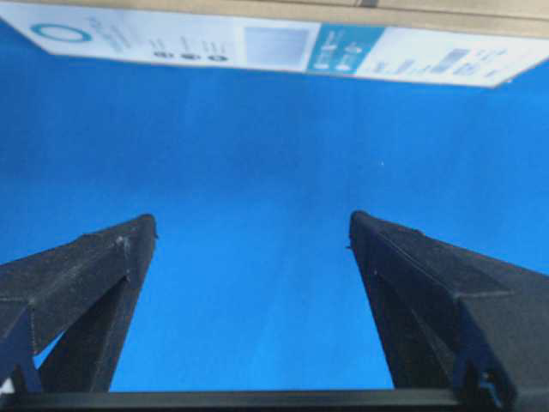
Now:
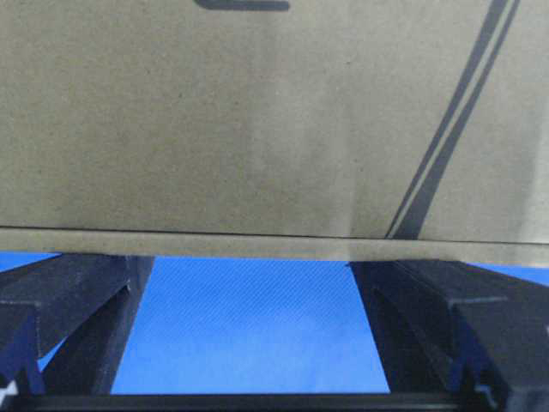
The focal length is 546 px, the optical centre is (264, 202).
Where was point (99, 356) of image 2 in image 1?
on the gripper
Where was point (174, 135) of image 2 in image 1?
out of view
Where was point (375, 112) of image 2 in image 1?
out of view
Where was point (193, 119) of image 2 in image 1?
out of view
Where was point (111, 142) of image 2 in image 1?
out of view
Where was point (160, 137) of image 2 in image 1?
out of view
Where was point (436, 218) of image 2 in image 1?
out of view
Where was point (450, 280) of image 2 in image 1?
on the gripper
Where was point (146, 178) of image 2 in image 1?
out of view
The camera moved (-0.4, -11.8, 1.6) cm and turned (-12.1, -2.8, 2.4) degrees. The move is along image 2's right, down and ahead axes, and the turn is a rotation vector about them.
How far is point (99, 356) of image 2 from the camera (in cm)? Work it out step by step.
Same point in image 1: it moves with the camera, so can't triangulate
Depth by eye ~ 11.8 cm
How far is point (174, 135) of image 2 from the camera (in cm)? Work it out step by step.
Same point in image 1: out of view, so can't triangulate
Depth by eye ~ 11.1 cm
